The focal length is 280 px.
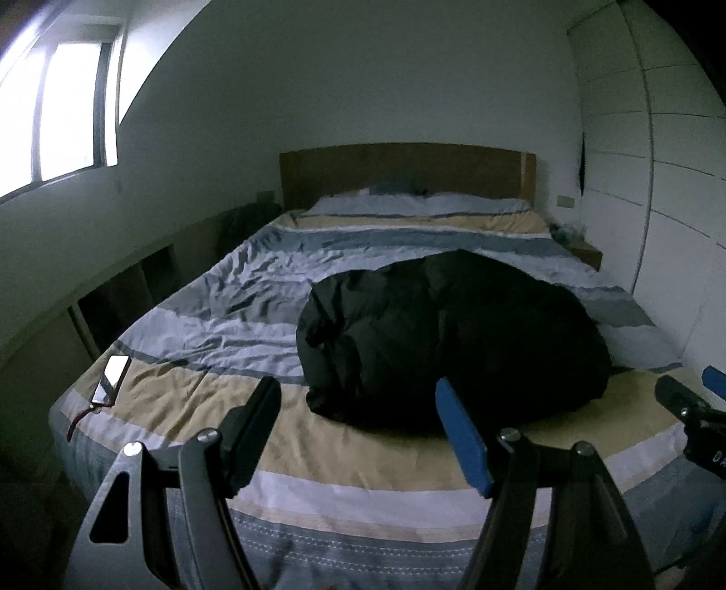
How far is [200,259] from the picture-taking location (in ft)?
5.450

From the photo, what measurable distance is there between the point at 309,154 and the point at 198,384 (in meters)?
1.797

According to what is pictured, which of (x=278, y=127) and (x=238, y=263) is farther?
(x=278, y=127)

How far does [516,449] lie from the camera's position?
0.225 feet

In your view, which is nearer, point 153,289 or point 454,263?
point 454,263

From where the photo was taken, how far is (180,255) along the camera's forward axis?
150.5 centimetres

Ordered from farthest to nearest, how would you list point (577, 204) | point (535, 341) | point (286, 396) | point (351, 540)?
point (577, 204)
point (286, 396)
point (535, 341)
point (351, 540)

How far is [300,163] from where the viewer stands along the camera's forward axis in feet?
5.932

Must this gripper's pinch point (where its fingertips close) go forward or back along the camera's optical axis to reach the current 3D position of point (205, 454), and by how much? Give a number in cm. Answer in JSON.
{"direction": "back", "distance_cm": 6.3}

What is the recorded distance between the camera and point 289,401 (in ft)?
1.433

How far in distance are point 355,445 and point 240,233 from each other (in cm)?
189.4

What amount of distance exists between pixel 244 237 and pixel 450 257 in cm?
176.7

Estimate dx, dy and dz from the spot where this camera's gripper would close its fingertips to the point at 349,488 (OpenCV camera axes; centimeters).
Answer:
(-1.2, 19.5, 16.6)

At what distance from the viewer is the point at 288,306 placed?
732mm

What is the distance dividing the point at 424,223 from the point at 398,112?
2.888 ft

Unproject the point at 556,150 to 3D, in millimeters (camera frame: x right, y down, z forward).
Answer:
(1470, -1151, 1443)

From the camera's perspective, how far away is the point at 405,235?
1.275 metres

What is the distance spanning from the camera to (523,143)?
1.492 meters

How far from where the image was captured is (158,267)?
53.48 inches

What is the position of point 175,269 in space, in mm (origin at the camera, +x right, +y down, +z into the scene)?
(-1170, -226, 1487)

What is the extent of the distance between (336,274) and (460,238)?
89.2 centimetres

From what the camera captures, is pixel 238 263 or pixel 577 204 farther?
pixel 577 204

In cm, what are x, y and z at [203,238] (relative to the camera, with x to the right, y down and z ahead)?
(-107.4, -46.2, 167.2)

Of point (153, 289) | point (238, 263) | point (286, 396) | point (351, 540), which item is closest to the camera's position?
point (351, 540)

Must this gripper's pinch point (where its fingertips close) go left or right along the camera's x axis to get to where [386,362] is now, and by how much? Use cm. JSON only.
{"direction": "right", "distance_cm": 3.5}

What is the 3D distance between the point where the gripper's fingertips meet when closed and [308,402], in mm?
307

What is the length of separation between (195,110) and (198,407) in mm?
1956
